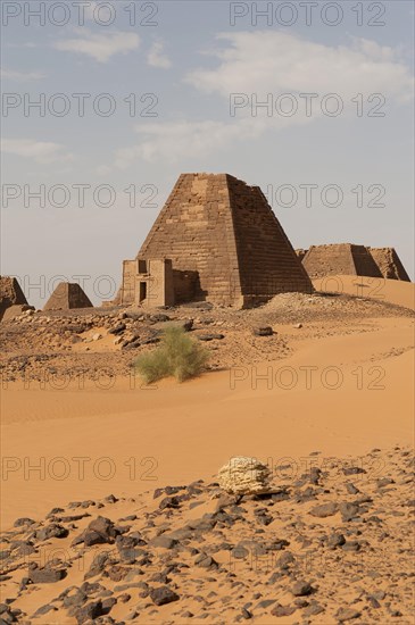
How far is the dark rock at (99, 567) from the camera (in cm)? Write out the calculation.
Edge pixels: (109, 553), (84, 579)
Actual size ≈ 26.9 cm
Size in the image = √((109 − 84)² + (579 − 553)²) = 36 px
Focal length ≈ 710 px
Depth = focal length × actual size / size in the image = 710 × 26.9 / 36 = 530.5 cm
